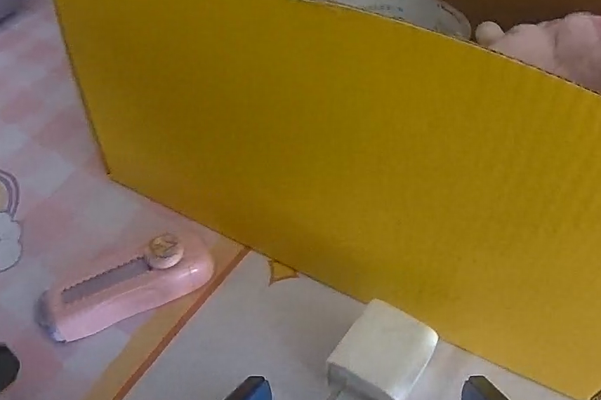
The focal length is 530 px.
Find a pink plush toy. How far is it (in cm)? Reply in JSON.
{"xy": [592, 48], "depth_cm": 21.4}
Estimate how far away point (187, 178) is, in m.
0.198
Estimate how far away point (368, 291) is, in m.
0.193
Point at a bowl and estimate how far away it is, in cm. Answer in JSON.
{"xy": [418, 8], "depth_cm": 27.4}
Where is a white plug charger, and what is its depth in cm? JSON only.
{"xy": [377, 366], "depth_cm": 16.1}
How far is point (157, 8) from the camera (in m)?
0.137
